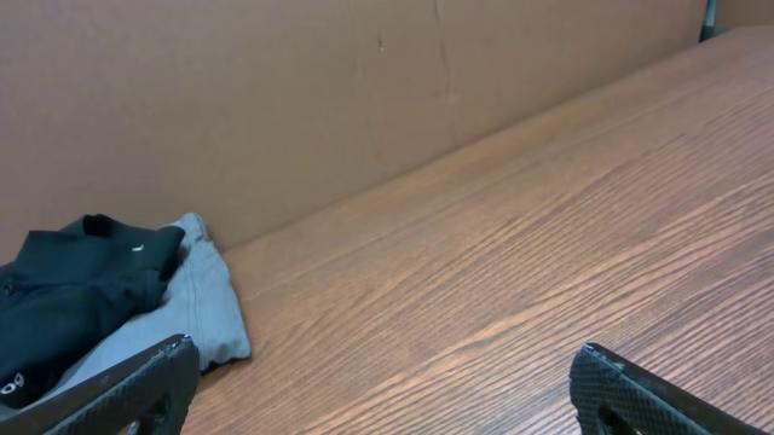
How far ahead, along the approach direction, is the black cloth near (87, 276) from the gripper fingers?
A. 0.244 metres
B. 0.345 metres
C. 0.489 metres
A. 0.244 metres
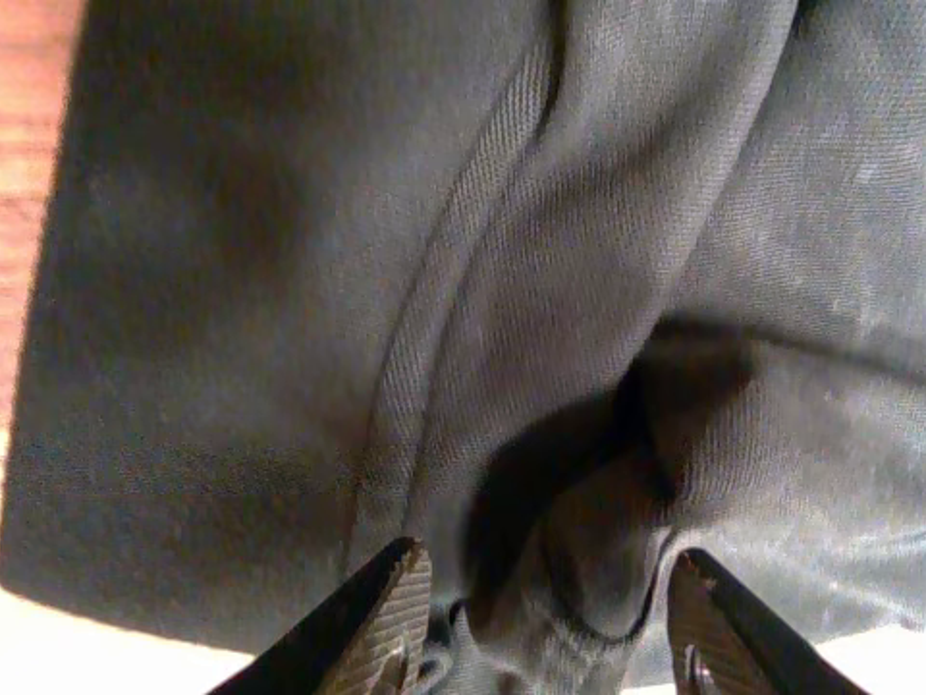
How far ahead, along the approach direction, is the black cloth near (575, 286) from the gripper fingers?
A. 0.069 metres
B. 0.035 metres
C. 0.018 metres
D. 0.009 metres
B. 0.035 metres
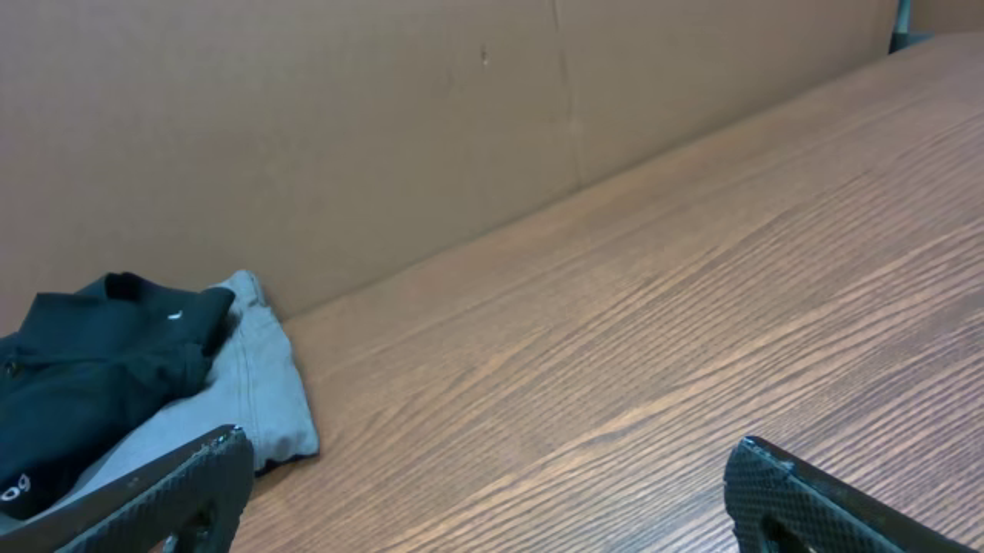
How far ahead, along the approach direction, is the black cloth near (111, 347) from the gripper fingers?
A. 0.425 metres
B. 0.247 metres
B. 0.247 metres
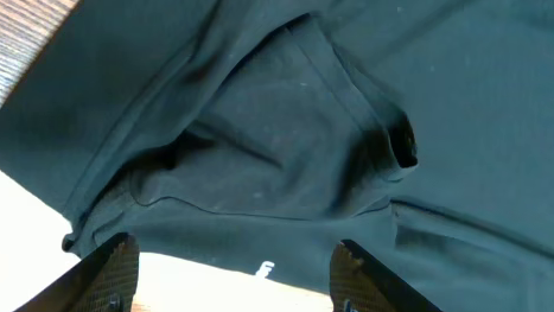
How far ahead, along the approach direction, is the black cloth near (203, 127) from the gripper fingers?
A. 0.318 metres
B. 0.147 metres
B. 0.147 metres
